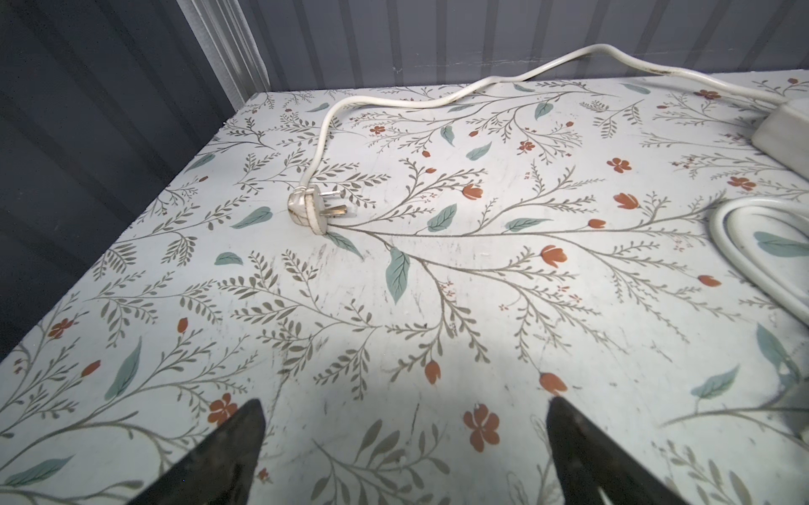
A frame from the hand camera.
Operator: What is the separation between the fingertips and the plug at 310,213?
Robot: Around 134 millimeters
